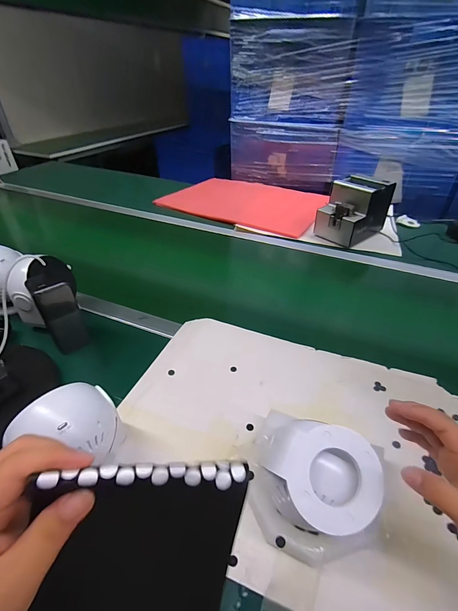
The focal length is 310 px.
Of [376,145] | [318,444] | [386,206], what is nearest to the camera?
[318,444]

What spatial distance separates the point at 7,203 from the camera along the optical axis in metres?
1.325

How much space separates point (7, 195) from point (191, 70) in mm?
1539

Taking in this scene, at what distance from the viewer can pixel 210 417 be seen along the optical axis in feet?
1.467

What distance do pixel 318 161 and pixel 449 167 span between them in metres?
0.429

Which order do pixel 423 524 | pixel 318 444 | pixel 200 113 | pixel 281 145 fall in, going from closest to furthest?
pixel 318 444
pixel 423 524
pixel 281 145
pixel 200 113

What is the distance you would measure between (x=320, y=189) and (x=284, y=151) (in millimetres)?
201

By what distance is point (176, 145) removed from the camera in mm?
2292

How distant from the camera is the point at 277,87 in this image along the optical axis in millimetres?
1079

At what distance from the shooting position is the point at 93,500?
0.175 m

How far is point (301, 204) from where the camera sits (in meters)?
1.084

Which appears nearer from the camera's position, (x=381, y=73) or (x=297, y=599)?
(x=297, y=599)

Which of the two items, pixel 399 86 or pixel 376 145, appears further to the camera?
pixel 376 145

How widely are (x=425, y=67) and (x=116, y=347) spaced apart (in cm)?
115.0

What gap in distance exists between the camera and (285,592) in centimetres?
28.6

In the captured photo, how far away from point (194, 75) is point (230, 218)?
166.5 centimetres

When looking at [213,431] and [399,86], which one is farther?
[399,86]

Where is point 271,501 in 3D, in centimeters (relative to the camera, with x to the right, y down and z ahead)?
(4.5, 20.8, 32.0)

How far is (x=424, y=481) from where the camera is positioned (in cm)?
23.3

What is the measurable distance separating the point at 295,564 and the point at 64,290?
48.1cm

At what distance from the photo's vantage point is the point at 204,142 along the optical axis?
7.291ft

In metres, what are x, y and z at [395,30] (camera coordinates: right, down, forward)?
(0.476, -0.784, 0.898)

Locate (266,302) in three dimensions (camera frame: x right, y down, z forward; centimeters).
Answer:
(15.5, -1.2, 125.3)
